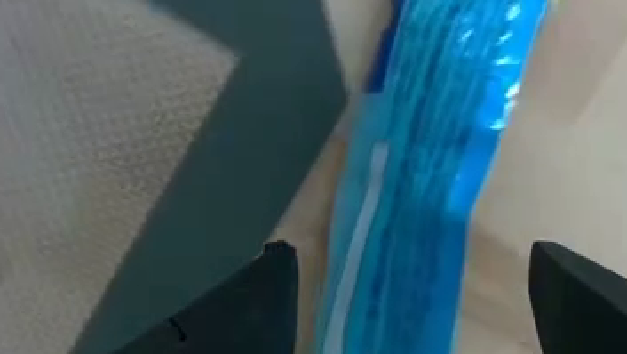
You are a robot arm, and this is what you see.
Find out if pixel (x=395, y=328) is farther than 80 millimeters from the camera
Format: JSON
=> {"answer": true}
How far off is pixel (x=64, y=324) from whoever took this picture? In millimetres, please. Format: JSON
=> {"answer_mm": 138}
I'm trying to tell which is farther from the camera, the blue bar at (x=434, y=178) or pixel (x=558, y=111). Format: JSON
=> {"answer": "pixel (x=558, y=111)"}
